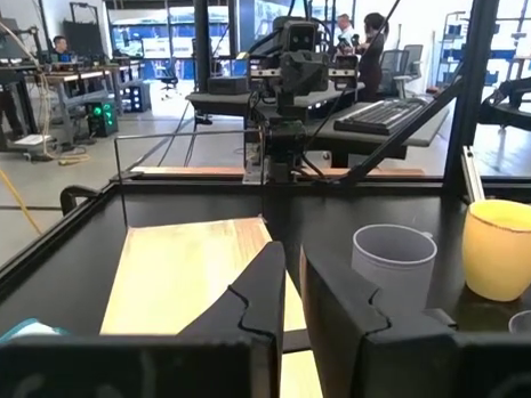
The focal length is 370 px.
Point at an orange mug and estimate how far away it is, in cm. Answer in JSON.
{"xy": [511, 230], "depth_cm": 39.9}
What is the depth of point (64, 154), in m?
4.167
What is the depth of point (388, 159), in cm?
101.0
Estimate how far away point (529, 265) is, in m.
0.413
